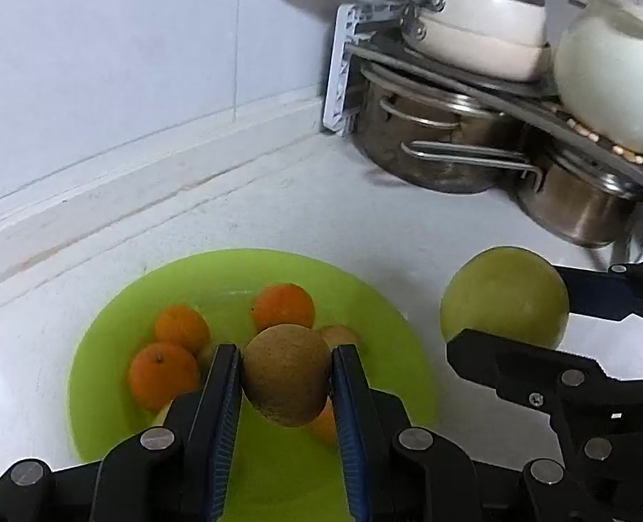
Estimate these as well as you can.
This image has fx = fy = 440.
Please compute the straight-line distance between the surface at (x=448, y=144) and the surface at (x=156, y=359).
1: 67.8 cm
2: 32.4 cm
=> 2
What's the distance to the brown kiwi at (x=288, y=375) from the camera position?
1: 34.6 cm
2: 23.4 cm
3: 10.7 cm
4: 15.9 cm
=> 3
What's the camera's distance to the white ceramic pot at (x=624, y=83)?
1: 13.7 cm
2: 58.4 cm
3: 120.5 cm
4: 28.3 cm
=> 4
